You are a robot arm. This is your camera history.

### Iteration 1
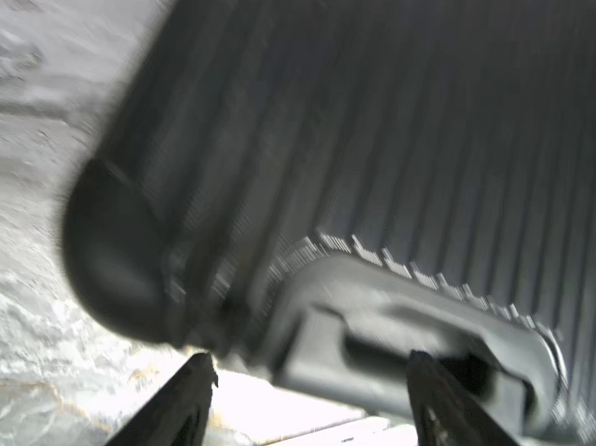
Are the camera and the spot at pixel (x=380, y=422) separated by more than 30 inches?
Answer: No

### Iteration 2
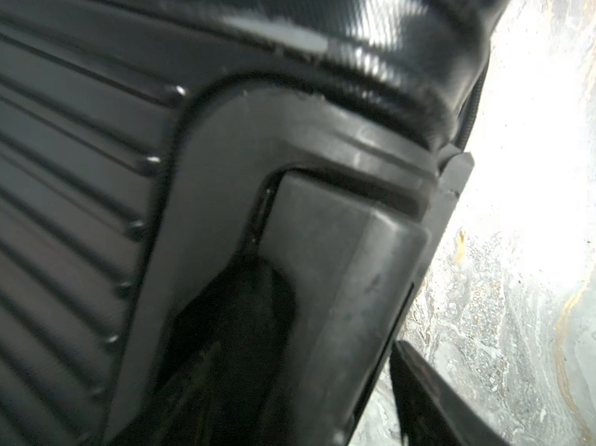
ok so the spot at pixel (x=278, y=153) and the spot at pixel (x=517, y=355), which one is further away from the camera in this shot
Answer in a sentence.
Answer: The spot at pixel (x=517, y=355), it's more distant.
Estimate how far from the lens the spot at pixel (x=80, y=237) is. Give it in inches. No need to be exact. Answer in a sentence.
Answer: The spot at pixel (x=80, y=237) sits about 4 inches away.
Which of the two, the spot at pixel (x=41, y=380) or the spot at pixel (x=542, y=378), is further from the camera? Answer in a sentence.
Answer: The spot at pixel (x=542, y=378) is more distant.

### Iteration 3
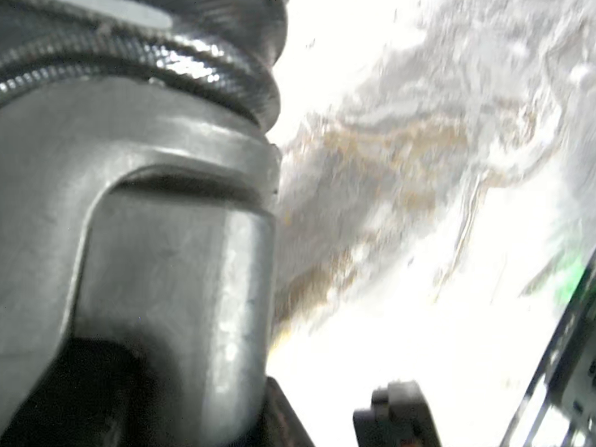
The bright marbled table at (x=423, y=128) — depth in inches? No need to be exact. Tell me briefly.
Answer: Looks like 14 inches.
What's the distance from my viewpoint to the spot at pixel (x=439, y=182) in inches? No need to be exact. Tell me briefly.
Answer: Maybe 14 inches.
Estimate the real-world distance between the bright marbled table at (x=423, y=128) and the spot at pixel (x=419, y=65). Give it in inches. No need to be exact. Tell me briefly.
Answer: Approximately 2 inches.
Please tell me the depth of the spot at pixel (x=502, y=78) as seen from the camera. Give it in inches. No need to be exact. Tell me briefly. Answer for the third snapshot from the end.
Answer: 7 inches.
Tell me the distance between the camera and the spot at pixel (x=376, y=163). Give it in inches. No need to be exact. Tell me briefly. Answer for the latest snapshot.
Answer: 13 inches or so.
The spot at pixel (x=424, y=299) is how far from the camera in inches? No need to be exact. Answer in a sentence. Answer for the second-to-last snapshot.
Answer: I'd say 10 inches.
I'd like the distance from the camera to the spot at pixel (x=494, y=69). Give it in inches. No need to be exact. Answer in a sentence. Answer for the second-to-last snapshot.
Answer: I'd say 8 inches.
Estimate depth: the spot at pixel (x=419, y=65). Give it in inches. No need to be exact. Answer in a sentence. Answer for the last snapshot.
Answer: I'd estimate 14 inches.
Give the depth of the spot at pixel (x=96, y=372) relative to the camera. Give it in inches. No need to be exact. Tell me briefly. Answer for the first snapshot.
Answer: 11 inches or so.
